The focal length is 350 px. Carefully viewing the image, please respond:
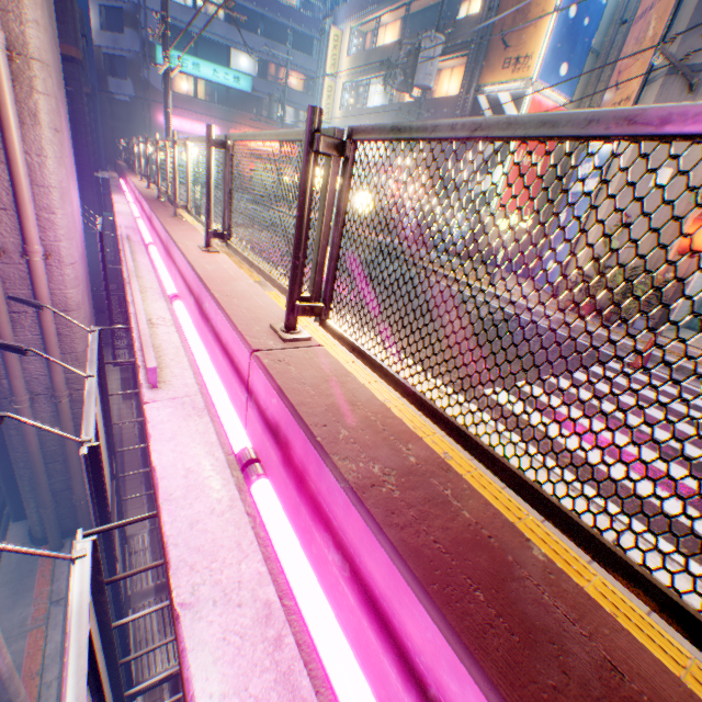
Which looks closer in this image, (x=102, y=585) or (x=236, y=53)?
(x=102, y=585)

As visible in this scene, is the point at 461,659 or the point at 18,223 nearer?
the point at 461,659

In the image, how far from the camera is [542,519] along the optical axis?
263 centimetres

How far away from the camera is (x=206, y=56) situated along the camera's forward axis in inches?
1198

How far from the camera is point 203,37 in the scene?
97.5 feet

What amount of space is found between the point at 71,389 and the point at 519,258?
18.6 meters

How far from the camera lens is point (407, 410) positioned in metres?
3.67

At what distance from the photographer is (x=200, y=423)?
8.42 feet

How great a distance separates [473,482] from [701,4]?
39.1ft

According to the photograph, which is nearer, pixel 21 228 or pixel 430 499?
pixel 430 499

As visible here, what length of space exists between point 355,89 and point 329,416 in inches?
1153

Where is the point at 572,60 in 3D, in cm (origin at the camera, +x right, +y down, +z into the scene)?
(872, -1144, 1384)

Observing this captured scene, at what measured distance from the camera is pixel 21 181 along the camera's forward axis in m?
4.84

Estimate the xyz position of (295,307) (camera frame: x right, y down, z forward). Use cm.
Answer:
(-35, -28, 224)

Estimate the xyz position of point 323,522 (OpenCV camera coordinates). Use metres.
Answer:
(-0.11, 0.70, 1.42)

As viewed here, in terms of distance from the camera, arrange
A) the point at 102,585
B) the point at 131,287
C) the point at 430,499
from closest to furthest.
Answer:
the point at 430,499 → the point at 102,585 → the point at 131,287

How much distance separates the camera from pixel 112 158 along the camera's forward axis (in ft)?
103

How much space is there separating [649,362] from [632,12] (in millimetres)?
14847

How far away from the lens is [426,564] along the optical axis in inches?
40.7

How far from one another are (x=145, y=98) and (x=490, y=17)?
91.3 feet

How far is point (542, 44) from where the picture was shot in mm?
12828

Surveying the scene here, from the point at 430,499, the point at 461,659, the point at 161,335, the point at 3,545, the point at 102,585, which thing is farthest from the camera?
the point at 161,335

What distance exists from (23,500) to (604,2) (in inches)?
963
